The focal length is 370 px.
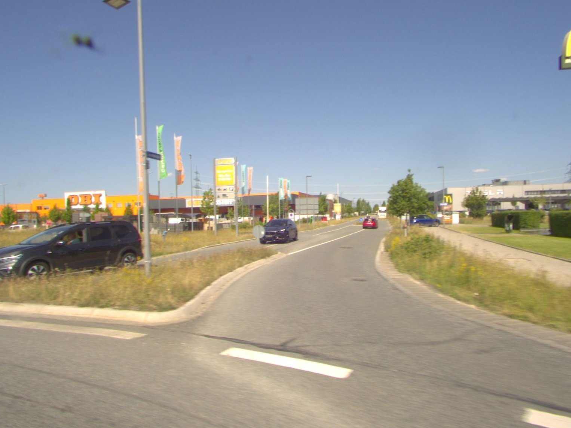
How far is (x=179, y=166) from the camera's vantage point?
115 feet

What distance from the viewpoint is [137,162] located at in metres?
29.5

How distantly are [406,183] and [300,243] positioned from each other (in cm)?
1083

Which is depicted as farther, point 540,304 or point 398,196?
point 398,196

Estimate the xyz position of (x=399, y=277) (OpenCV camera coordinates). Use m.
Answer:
(3.32, 1.78, 10.63)

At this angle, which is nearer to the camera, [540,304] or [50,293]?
[540,304]

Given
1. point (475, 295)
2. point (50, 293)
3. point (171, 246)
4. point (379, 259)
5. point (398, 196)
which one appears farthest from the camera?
point (398, 196)

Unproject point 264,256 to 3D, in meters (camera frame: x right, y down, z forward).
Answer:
(-0.82, 1.63, 14.47)

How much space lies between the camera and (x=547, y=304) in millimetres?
6014

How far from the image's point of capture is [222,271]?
10218 millimetres

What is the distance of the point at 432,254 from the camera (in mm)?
13842

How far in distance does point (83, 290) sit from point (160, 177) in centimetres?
2702

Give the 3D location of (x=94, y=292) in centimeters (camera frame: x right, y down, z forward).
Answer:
(-348, 138, 660)

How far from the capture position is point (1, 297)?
22.6 ft

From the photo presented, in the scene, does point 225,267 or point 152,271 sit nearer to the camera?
point 152,271

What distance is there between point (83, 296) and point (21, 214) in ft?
229

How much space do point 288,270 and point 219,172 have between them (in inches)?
978

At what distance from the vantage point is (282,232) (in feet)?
78.4

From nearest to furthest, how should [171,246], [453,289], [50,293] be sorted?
[50,293], [453,289], [171,246]

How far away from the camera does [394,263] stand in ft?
45.3

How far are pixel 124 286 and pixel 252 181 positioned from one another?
52.9 m

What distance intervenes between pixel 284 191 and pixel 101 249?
67.3m

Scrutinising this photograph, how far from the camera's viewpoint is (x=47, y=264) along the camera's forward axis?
9767mm
